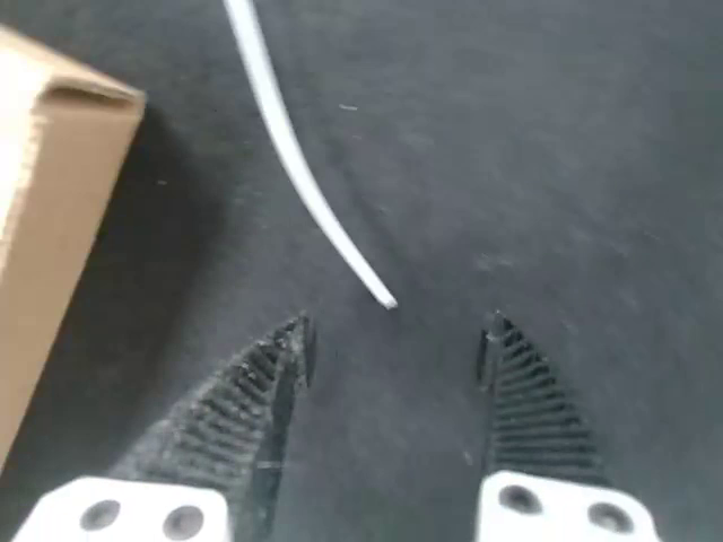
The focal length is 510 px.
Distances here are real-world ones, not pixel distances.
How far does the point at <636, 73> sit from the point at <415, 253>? As the crow flies, the point at <415, 253> to the point at <636, 73> is 79 mm.
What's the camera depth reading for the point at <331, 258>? Seen from the camera, the point at <331, 258> lies at a depth of 155 mm.
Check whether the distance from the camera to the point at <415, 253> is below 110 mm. no
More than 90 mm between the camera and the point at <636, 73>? yes
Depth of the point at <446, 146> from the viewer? The point at <446, 146> appears at a camera distance of 154 mm.
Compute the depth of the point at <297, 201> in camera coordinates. Seen from the camera, the point at <297, 201> lies at a depth of 152 mm.
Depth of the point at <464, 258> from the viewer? From the viewpoint of this photo, the point at <464, 258> is 159 mm away.
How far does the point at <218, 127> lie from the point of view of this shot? The depth of the point at <218, 127> is 145 mm.
